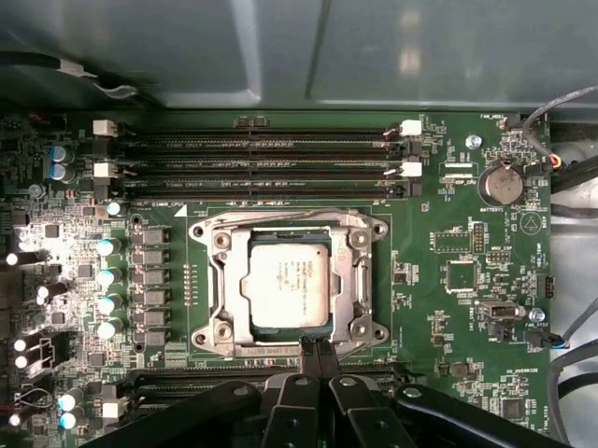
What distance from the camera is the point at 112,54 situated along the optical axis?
145mm

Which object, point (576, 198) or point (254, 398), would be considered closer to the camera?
point (254, 398)

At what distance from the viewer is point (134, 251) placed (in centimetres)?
19.4

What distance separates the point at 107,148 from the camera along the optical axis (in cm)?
17.4

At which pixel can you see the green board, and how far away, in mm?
(448, 328), 202 mm

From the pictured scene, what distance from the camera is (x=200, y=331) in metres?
0.195

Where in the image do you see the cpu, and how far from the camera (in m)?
(289, 289), 0.190 m

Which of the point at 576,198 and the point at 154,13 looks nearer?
the point at 154,13

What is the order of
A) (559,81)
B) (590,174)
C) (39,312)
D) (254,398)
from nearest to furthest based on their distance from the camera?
1. (254,398)
2. (559,81)
3. (39,312)
4. (590,174)

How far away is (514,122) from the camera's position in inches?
7.73

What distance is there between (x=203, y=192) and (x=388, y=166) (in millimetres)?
98

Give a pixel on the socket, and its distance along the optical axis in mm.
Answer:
(216,241), 188 mm

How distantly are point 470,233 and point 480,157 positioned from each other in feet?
0.139

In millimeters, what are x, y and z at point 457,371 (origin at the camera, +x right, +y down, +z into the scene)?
(88, 77, 202)

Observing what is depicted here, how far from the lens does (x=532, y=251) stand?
0.204 metres

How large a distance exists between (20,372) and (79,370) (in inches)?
1.19

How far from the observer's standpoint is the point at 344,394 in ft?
0.346

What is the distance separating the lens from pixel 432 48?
5.25 inches

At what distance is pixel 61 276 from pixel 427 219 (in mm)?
197

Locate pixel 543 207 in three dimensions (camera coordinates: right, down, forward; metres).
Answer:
(0.137, -0.013, 0.204)
